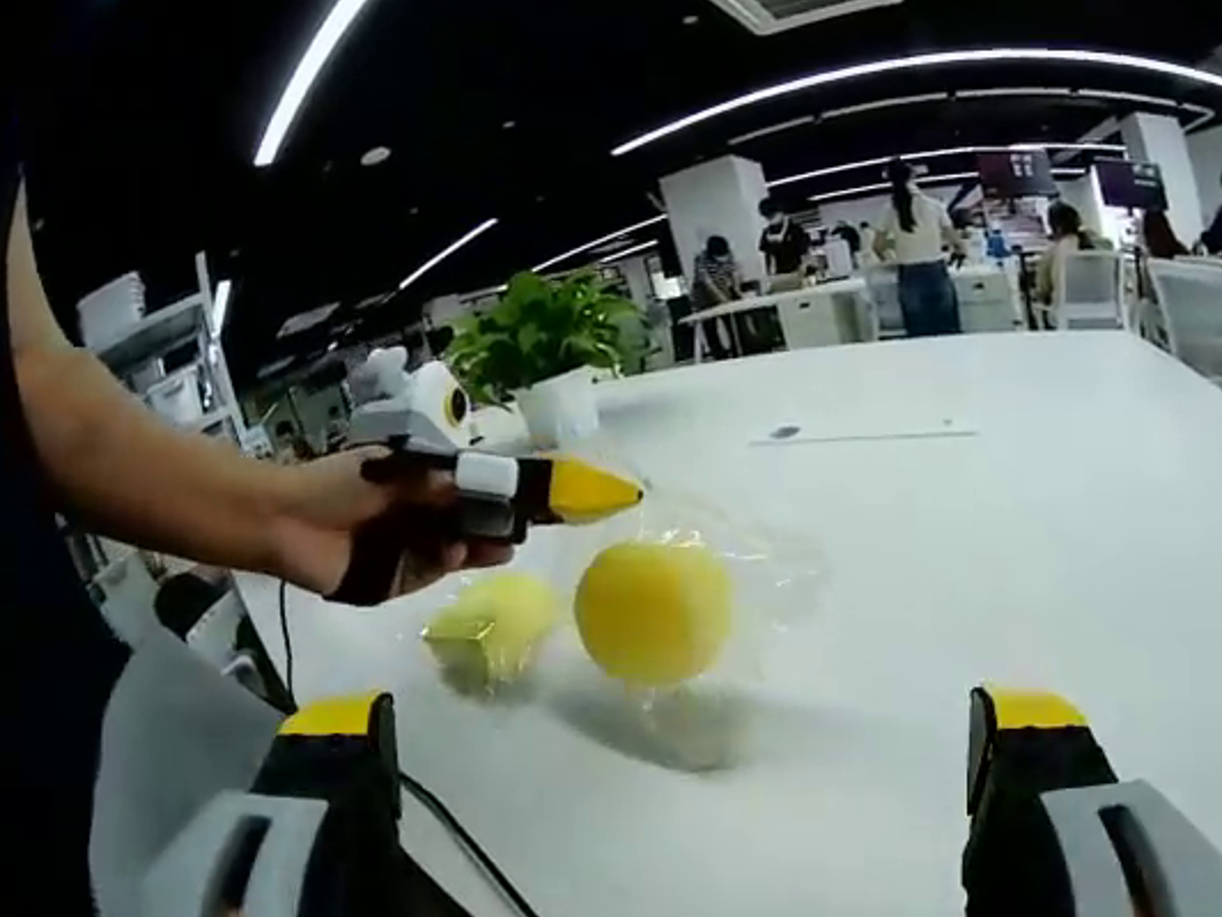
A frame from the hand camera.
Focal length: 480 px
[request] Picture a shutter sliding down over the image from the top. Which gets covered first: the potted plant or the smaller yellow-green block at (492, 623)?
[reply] The potted plant.
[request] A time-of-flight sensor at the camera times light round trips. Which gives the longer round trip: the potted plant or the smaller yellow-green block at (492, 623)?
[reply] The potted plant.
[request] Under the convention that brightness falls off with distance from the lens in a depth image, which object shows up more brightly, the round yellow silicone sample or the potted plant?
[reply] The round yellow silicone sample.
